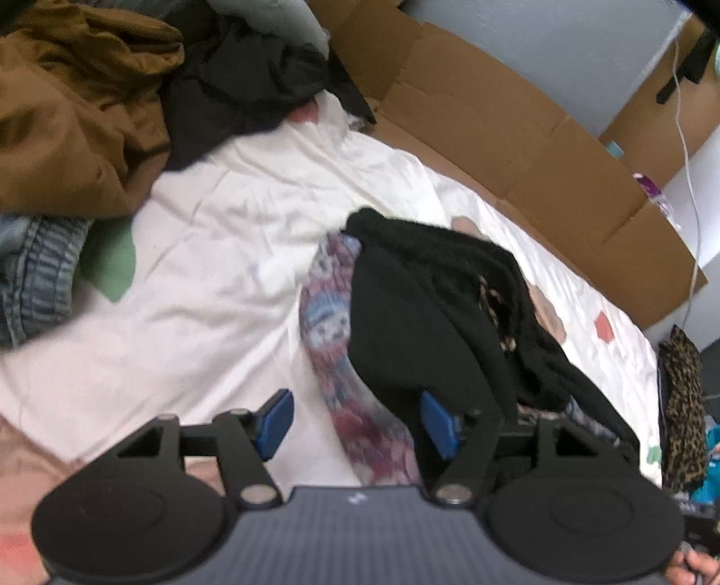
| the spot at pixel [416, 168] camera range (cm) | 42.6 |
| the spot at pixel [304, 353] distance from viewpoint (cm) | 23.9 |
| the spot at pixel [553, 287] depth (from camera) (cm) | 44.6 |
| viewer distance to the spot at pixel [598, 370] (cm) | 39.7 |
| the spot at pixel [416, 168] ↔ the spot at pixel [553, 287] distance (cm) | 27.2 |
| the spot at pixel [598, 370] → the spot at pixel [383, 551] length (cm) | 50.0 |
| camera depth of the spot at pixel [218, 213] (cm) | 25.9 |
